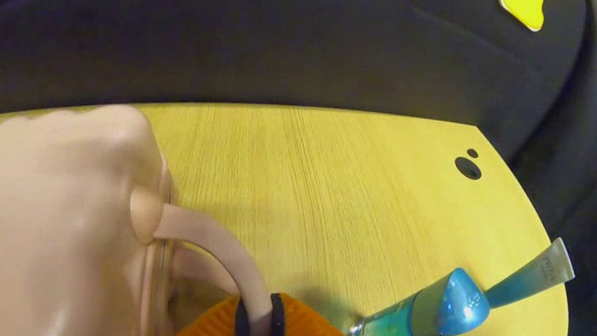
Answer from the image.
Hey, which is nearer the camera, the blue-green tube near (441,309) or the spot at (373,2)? blue-green tube near (441,309)
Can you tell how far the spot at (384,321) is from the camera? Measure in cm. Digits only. 15.9
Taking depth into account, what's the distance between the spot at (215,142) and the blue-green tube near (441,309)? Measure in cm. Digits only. 34.7
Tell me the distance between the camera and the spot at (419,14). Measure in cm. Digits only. 27.7
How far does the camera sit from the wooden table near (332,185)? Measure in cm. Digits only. 34.9
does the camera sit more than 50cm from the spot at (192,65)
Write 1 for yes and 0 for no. 0
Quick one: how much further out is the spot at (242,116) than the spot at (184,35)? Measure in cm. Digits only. 15.1
